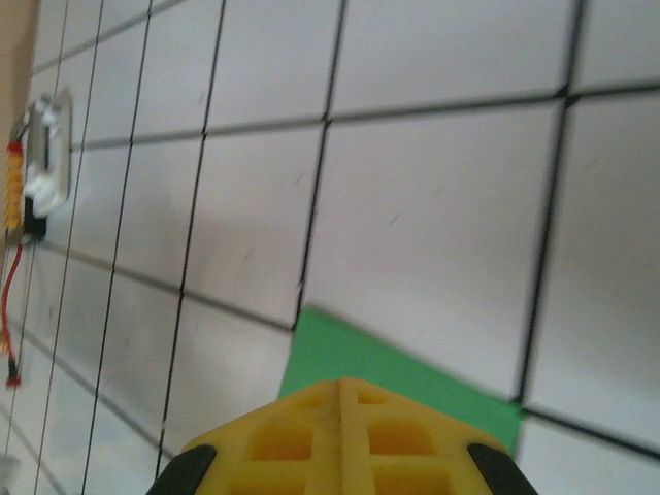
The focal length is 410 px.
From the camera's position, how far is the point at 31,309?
1.434ft

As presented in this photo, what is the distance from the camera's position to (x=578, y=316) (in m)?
0.12

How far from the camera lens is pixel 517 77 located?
5.40 inches

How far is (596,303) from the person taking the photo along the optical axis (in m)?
0.12

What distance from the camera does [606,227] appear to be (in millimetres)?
118

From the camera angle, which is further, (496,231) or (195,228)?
(195,228)

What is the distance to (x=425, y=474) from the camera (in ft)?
0.19

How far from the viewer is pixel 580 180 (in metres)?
0.12

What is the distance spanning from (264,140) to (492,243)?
5.20 inches

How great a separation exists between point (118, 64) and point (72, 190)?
12.8 cm

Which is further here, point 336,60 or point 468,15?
point 336,60

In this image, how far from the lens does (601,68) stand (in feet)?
0.40

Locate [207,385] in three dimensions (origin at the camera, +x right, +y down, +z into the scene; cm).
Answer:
(-6.9, 7.6, 23.1)

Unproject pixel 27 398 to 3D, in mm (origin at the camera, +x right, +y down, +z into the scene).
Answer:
(-316, 153, 422)

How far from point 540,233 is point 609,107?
4.1 cm

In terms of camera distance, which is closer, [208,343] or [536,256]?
[536,256]

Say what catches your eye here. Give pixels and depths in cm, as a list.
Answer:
- paper (356, 356): 16.9 cm

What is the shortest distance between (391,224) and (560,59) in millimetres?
79
